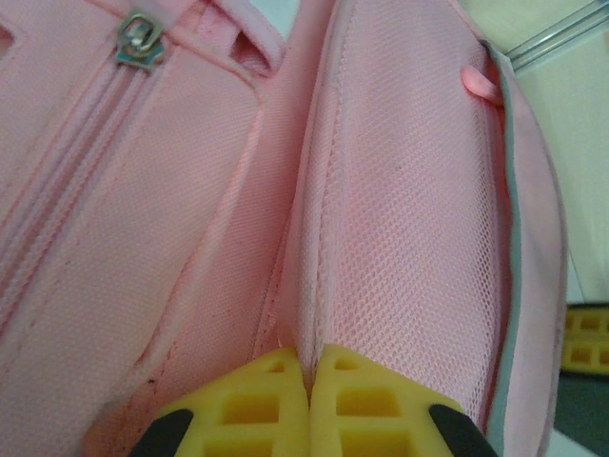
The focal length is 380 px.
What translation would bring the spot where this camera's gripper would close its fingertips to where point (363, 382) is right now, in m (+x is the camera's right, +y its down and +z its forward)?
(0.010, -0.005, -0.021)

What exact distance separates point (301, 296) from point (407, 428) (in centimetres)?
3.5

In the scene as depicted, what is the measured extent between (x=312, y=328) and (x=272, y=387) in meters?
0.016

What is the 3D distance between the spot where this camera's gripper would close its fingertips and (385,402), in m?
0.027

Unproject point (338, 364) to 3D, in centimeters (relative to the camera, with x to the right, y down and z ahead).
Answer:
(0.7, 2.9, 8.1)

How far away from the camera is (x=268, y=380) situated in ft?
0.243

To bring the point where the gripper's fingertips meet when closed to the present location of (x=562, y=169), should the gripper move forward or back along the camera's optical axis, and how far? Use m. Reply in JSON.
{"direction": "forward", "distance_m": 0.523}

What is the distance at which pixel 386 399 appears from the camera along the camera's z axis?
7.0 cm

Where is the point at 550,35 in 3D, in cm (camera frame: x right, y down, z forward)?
(40.1, -31.4, 60.5)

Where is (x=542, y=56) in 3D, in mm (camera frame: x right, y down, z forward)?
(404, -291, 629)

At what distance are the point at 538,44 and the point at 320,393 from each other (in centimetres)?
75.4

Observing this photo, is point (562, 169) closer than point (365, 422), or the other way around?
point (365, 422)

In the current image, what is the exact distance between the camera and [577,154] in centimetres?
60.2

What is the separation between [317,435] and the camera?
2.23 inches

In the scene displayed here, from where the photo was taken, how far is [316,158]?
0.331ft

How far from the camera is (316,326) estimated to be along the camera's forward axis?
0.083 m

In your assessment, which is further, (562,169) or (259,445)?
(562,169)

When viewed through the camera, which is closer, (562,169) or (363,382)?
(363,382)

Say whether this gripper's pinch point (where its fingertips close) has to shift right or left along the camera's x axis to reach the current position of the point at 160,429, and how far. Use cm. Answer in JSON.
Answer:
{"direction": "left", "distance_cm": 2.4}

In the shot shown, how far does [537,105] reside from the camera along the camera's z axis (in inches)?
25.25

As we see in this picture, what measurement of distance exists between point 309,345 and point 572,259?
68.8 centimetres

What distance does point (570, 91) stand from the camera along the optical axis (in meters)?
0.606

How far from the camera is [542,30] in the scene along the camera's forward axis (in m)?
0.607
